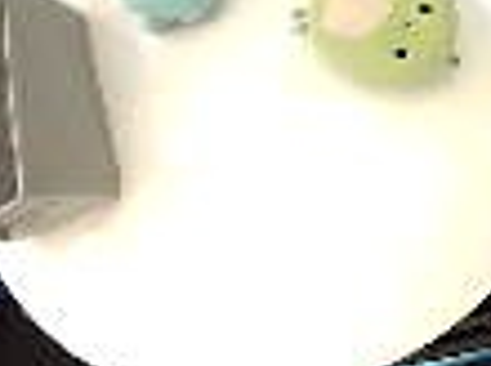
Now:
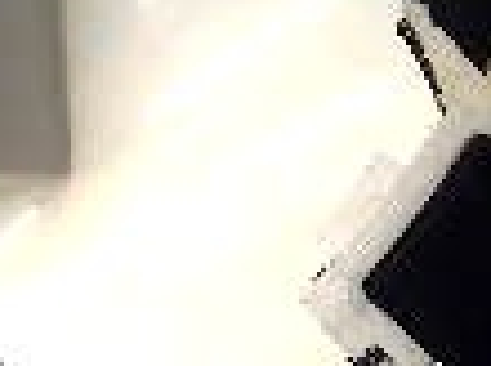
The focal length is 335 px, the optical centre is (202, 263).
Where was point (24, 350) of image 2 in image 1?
[93, 336]
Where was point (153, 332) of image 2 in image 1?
[193, 296]
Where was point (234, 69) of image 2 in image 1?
[220, 104]
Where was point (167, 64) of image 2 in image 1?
[176, 108]
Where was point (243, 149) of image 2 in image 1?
[235, 155]
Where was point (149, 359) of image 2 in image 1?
[192, 318]
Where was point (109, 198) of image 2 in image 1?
[150, 205]
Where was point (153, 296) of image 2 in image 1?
[190, 269]
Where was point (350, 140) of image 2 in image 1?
[302, 135]
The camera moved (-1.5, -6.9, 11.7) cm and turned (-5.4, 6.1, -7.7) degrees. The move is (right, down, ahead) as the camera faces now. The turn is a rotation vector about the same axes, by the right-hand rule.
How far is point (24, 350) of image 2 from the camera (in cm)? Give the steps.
Same point in image 1: (93, 336)
Lens distortion: too large to triangulate
Estimated depth ~ 39.2 cm
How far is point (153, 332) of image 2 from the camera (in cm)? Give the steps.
Same point in image 1: (193, 296)
Lens distortion: small
Corrected for the turn = (193, 296) rotated by (5.4, -6.1, 7.7) degrees = (155, 261)
Parallax in y = 261 - 332 = -71 px
Pixels from centre = 261 - 263 = -2 px
Depth = (focal length * move down - pixels from centre * move ahead) / parallax = (335 * (-6.9) - (-2) * 11.7) / (-71) = (-2311.5 - (-23.4)) / (-71) = -2288.1 / (-71) = 32.2 cm
